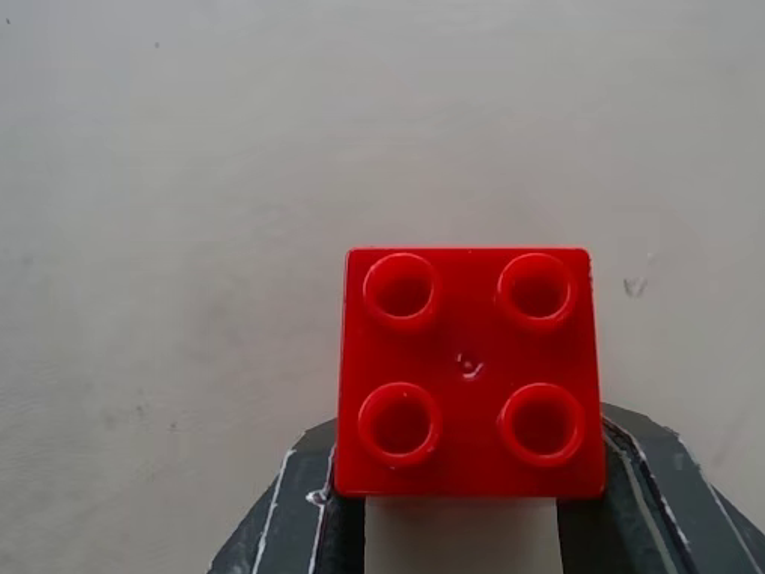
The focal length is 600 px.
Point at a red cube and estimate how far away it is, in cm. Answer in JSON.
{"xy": [470, 380], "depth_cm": 7.4}
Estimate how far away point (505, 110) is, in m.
0.123
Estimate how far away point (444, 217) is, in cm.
11.6
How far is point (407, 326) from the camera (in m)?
0.075
